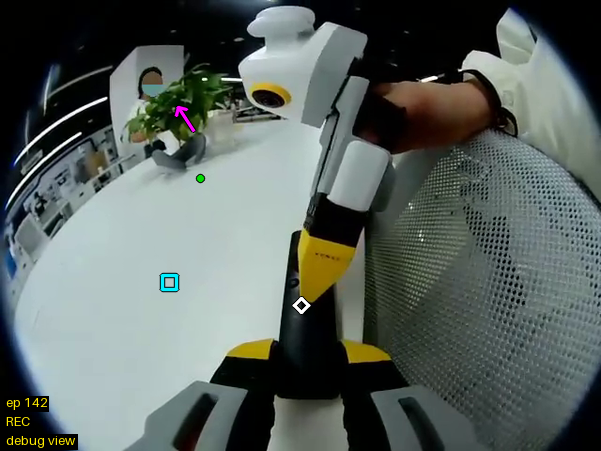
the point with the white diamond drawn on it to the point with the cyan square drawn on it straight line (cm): 15
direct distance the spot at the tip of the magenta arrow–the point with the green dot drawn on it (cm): 28
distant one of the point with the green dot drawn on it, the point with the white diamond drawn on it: point with the green dot drawn on it
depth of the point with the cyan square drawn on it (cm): 16
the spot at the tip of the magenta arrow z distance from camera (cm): 37
